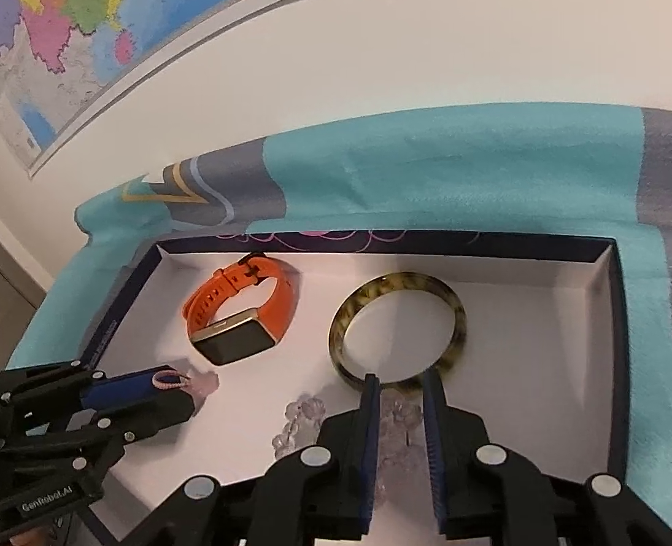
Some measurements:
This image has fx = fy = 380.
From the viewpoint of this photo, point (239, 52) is 230 mm away.
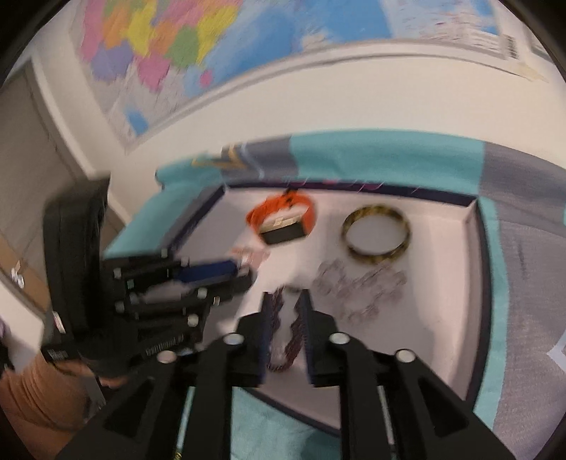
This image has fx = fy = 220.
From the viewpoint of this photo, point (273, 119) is 276 mm away.
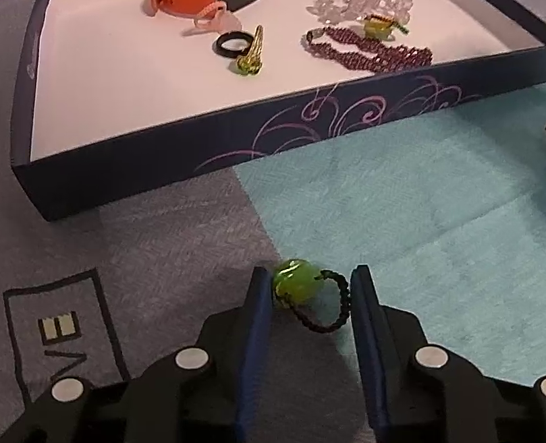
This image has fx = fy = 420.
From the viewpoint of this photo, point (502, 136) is 181 mm away.
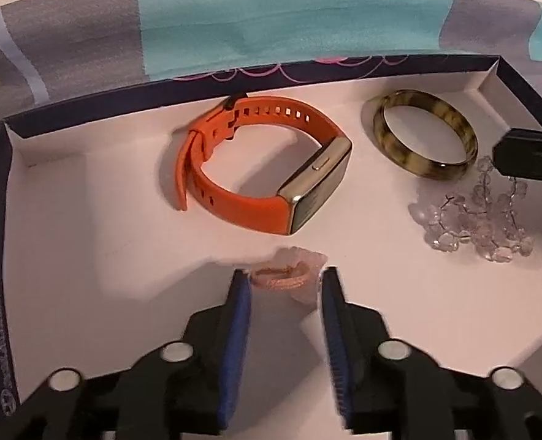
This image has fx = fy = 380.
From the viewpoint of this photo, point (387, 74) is 187 mm away.
